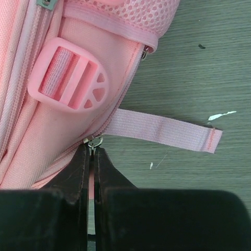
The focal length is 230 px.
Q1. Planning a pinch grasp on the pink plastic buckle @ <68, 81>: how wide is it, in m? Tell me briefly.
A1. The pink plastic buckle @ <68, 81> measures 0.041 metres across.

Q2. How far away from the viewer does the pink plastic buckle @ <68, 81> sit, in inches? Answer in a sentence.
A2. The distance between the lens and the pink plastic buckle @ <68, 81> is 4.6 inches.

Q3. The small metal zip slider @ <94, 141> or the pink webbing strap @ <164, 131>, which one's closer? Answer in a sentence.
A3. Of the pink webbing strap @ <164, 131> and the small metal zip slider @ <94, 141>, nearest the camera position is the small metal zip slider.

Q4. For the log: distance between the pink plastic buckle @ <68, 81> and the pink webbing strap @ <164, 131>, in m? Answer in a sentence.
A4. The pink webbing strap @ <164, 131> lies at a distance from the pink plastic buckle @ <68, 81> of about 0.152 metres.

